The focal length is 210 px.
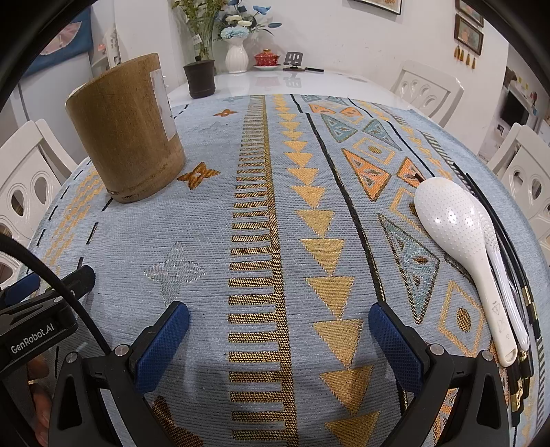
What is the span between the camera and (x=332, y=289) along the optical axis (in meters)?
0.118

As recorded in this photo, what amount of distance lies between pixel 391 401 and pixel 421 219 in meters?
0.139

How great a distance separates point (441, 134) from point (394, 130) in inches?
7.04

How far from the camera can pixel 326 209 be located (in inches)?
6.18

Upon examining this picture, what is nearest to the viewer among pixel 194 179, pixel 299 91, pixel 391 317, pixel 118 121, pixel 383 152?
pixel 391 317

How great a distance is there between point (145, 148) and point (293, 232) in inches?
5.67

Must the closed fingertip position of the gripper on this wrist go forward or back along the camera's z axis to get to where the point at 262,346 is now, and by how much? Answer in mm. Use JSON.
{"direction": "back", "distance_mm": 29}

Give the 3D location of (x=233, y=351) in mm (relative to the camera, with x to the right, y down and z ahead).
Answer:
(-22, 56, 99)

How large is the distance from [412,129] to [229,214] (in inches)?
13.03

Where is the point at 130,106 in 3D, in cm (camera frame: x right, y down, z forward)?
(-11.3, -10.7, 10.9)

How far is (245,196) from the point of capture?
0.545 feet

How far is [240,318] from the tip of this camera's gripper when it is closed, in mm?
28

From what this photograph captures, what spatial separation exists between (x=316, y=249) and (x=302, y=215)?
31mm

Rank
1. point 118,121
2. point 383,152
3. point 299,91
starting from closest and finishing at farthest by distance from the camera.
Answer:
point 118,121
point 383,152
point 299,91

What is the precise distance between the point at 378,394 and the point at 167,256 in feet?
0.512

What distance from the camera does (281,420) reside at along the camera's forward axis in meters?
0.076

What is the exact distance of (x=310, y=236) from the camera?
0.463 feet

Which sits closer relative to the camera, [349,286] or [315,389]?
[315,389]

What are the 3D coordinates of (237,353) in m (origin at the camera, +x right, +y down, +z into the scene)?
(-0.020, 0.057, 0.098)

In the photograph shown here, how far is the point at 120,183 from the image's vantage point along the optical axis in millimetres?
152

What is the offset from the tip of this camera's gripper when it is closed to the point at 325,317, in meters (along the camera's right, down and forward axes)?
(0.026, 0.004, -0.020)

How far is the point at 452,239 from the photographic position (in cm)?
12.2

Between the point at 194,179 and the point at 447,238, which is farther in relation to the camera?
the point at 194,179

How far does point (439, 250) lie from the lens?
133mm

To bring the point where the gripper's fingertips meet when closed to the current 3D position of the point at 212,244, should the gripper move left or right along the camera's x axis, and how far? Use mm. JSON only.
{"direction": "left", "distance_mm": 44}

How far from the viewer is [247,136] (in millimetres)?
233
